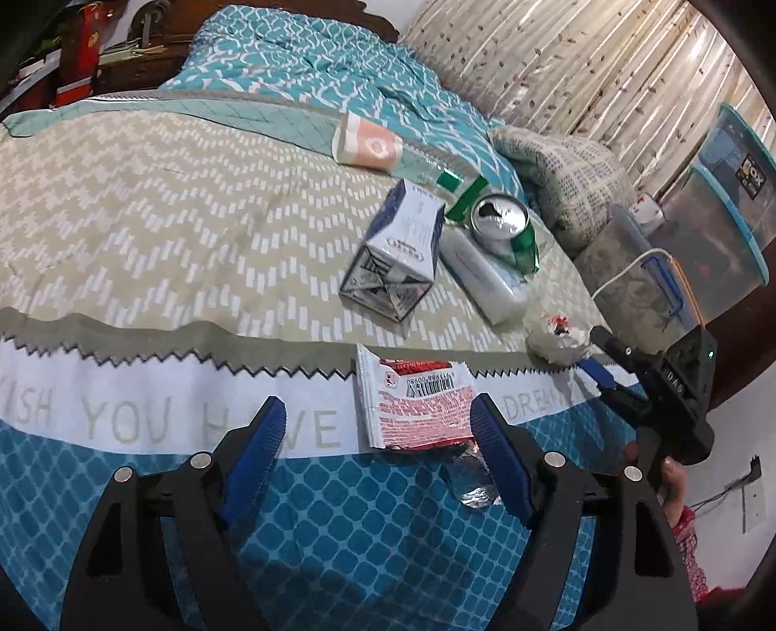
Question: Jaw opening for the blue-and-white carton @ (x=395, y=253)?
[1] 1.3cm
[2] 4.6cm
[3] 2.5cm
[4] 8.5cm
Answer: [2] 4.6cm

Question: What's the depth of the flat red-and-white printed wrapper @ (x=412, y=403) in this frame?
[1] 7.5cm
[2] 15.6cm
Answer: [2] 15.6cm

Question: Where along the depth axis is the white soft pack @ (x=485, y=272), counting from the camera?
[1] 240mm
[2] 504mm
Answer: [1] 240mm

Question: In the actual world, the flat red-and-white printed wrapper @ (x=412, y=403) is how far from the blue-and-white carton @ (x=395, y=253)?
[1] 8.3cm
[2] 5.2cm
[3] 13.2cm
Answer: [1] 8.3cm

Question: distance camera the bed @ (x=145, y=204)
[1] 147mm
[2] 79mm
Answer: [1] 147mm

